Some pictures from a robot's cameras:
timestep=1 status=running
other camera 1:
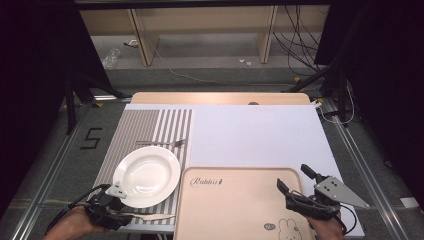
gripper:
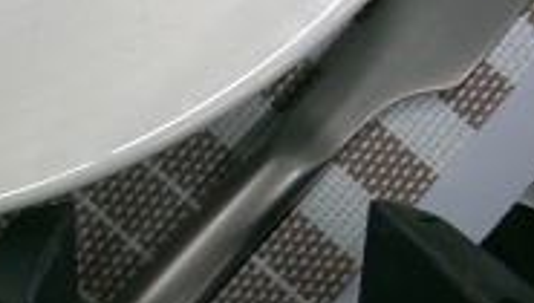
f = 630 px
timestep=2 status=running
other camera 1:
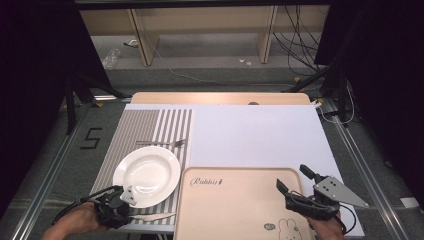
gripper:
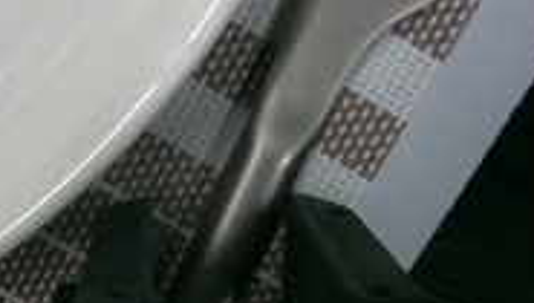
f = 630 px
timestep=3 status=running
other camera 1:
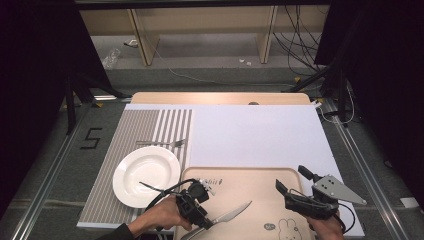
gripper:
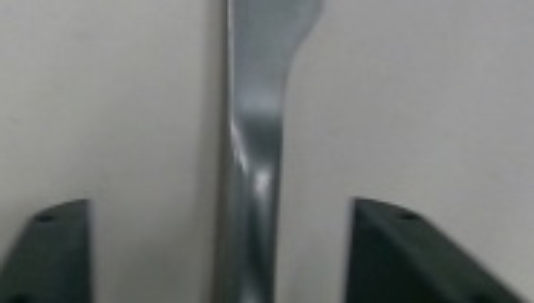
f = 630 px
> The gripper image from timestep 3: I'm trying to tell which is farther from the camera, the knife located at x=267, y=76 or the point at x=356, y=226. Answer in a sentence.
Looking at the knife located at x=267, y=76 and the point at x=356, y=226, the one further back is the knife located at x=267, y=76.
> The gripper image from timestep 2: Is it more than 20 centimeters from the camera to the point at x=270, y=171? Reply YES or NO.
NO
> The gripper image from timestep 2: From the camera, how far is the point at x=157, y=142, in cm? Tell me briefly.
The depth of the point at x=157, y=142 is 10.5 centimeters.
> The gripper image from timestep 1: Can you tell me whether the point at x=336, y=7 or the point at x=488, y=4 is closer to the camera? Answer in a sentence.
Weighing the point at x=336, y=7 against the point at x=488, y=4 for camera distance, the nearer is the point at x=336, y=7.
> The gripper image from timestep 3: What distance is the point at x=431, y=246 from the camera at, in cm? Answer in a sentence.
The range from the camera to the point at x=431, y=246 is 8.7 centimeters.
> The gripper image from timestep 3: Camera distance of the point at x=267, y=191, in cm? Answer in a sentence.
Measured from the camera, the point at x=267, y=191 is 12.5 centimeters away.
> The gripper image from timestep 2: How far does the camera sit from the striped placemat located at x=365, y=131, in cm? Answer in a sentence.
The camera sees the striped placemat located at x=365, y=131 at a depth of 11.0 centimeters.
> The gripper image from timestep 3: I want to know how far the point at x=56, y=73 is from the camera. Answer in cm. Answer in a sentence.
Seen from the camera, the point at x=56, y=73 lies at a depth of 10.8 centimeters.
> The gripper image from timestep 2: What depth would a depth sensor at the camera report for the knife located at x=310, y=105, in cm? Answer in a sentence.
Looking through the camera, the knife located at x=310, y=105 is about 10.6 centimeters away.
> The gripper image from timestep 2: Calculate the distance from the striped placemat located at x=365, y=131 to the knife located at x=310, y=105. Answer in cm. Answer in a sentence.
A string stretched from the striped placemat located at x=365, y=131 to the knife located at x=310, y=105 would measure 1.1 centimeters.
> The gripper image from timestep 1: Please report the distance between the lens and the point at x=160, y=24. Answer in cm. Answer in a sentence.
From where the picture was taken, the point at x=160, y=24 is about 9.0 centimeters away.
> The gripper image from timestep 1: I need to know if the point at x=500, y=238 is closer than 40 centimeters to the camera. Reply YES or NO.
YES
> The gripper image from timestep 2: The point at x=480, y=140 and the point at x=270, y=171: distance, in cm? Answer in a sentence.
The distance of the point at x=480, y=140 from the point at x=270, y=171 is about 3.7 centimeters.
